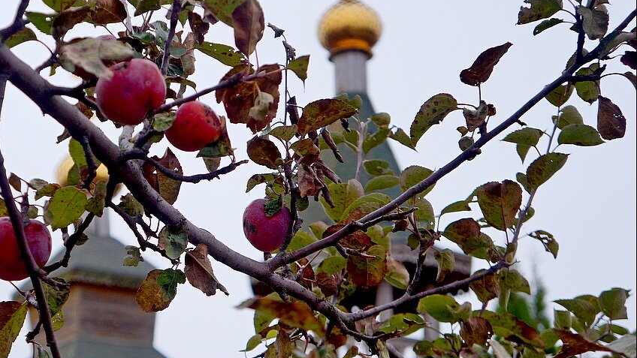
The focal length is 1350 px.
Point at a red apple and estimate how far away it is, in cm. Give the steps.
Pixel: (131, 91)
Edges: (101, 112), (160, 70)
Apparent size = √((160 - 101)² + (112 - 70)²) = 72 px
Actual size ≈ 6.2 cm
Distance from the camera = focal length · actual size / apparent size = 1350 · 6.2 / 72 = 116.2 cm
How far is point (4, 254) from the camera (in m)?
1.217
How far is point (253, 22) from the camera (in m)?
1.204
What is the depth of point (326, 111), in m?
1.249
